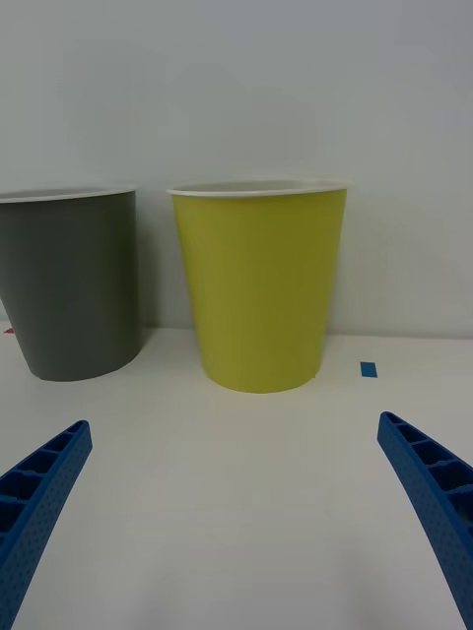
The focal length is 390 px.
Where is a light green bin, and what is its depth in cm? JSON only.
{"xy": [261, 286], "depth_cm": 40.4}
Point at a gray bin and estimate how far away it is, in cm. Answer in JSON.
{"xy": [70, 280], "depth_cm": 44.9}
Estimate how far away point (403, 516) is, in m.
0.299
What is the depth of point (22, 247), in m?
0.421
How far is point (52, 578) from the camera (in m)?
0.263
